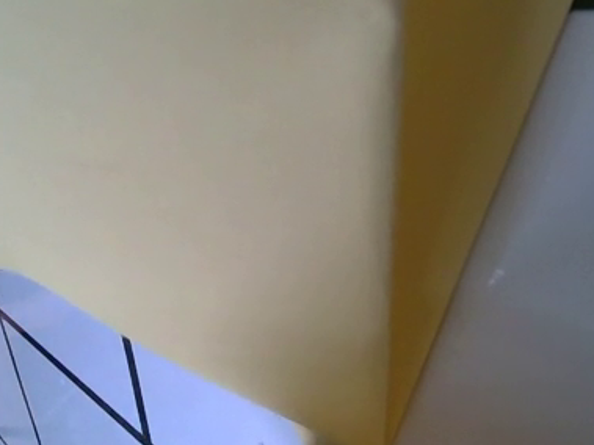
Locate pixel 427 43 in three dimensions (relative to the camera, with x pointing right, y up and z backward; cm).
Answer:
(1.1, 1.6, -5.5)

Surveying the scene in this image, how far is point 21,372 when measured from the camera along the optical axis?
22.1 centimetres

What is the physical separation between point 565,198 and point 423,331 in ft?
0.077

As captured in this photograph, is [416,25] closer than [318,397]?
Yes

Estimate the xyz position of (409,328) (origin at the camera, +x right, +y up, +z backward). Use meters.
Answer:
(0.013, -0.012, -0.070)

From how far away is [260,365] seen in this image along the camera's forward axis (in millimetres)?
94

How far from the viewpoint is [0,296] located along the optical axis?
0.207 m

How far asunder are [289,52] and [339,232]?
0.020m

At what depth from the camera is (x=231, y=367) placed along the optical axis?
0.099 meters

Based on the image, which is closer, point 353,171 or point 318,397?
point 353,171

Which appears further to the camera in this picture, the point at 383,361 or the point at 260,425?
the point at 260,425

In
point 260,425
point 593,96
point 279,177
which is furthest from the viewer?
point 260,425

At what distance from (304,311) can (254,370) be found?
0.019 m

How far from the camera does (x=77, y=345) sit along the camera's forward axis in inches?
6.39

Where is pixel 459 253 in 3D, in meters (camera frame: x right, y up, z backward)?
(0.016, -0.003, -0.062)

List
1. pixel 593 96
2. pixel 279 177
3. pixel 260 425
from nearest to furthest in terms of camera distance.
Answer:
pixel 593 96
pixel 279 177
pixel 260 425

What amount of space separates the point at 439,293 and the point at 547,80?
2.5cm

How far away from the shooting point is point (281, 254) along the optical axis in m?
0.080

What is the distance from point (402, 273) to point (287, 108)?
22mm

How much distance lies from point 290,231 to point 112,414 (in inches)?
4.27

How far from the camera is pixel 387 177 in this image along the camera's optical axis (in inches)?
2.50

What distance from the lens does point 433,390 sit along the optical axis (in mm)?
70

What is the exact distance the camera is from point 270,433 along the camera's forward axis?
0.333 feet
